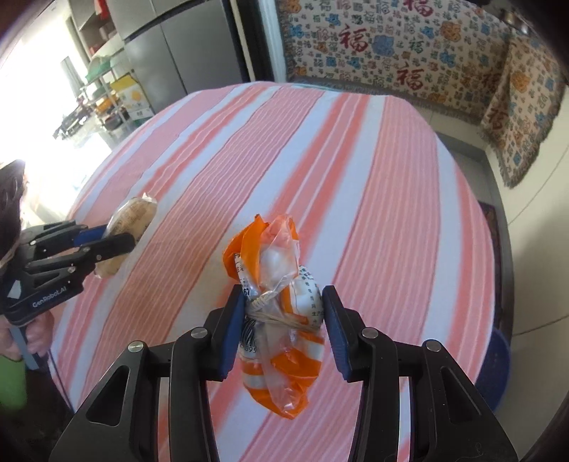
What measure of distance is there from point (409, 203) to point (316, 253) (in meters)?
0.11

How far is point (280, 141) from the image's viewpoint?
0.25m

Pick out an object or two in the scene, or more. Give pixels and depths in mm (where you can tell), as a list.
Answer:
- grey refrigerator (185, 46)
- beige wrapper (133, 220): 145 mm

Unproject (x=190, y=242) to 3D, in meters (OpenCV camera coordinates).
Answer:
(-0.087, 0.007, 0.198)

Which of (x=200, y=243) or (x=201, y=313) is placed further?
(x=200, y=243)

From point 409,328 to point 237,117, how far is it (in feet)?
1.11

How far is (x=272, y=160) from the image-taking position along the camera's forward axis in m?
0.23

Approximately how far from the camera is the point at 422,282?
0.15 m

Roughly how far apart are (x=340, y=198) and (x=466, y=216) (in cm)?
14.3

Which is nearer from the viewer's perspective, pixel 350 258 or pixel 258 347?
pixel 258 347

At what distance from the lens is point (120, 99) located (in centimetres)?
116.8

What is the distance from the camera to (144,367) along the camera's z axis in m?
0.06

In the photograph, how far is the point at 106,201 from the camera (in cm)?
25.4

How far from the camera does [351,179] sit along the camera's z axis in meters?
0.21

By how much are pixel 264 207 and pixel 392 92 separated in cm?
90.6

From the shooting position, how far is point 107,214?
0.784ft

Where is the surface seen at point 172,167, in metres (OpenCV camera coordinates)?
(-0.147, -0.090, 0.260)
